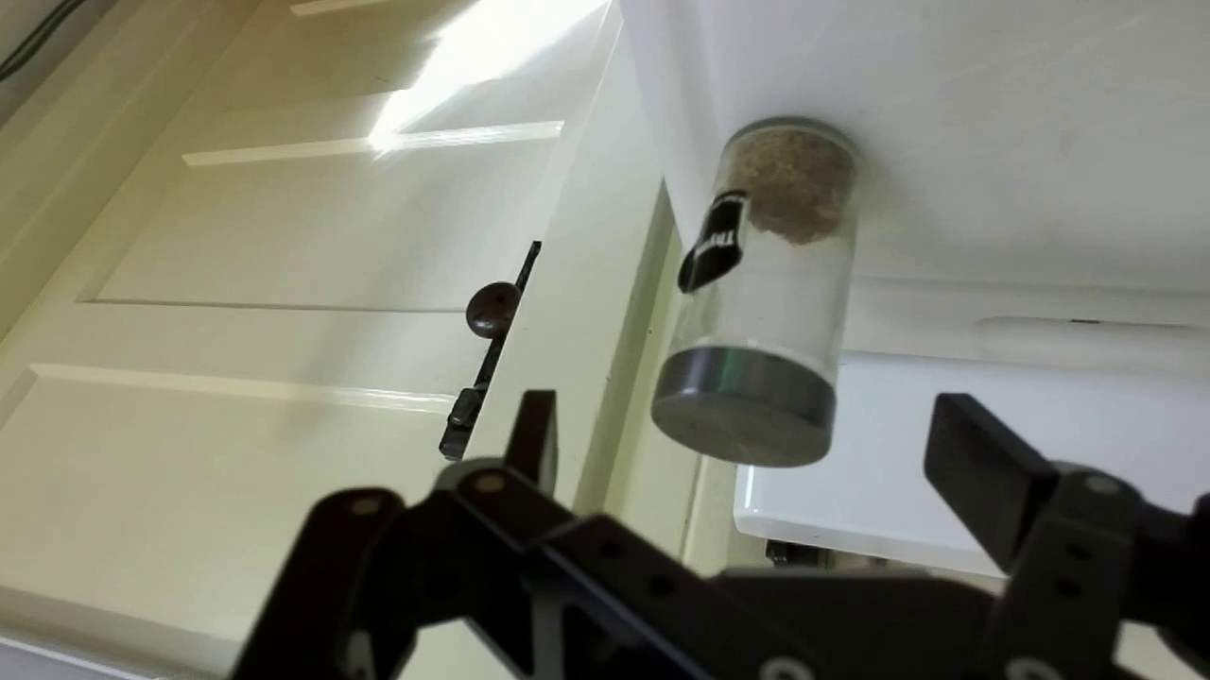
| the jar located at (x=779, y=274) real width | 46 millimeters |
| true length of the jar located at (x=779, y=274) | 99 millimeters |
